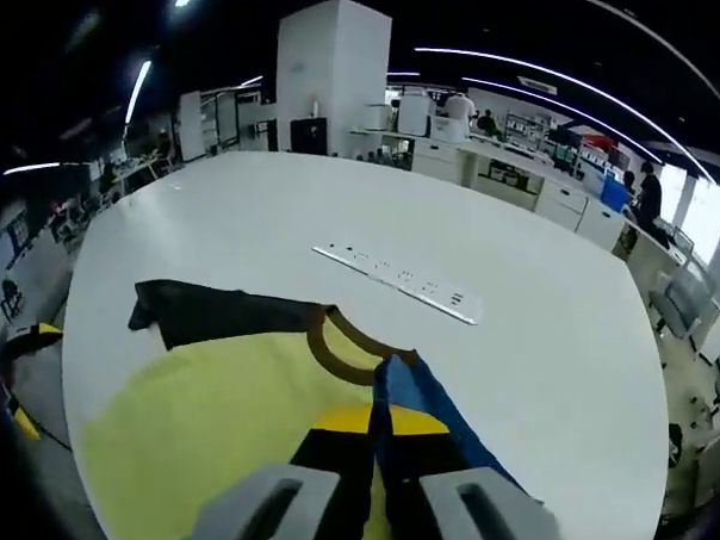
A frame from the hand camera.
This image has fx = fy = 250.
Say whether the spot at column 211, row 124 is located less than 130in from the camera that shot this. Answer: no
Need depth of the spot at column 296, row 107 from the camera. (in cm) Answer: The depth is 235.3cm.
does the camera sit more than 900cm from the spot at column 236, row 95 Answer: no
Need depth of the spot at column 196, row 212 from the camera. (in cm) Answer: Looks like 62.2cm.
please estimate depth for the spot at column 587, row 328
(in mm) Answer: Estimated at 292mm.
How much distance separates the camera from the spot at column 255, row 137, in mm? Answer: That's 5193mm.
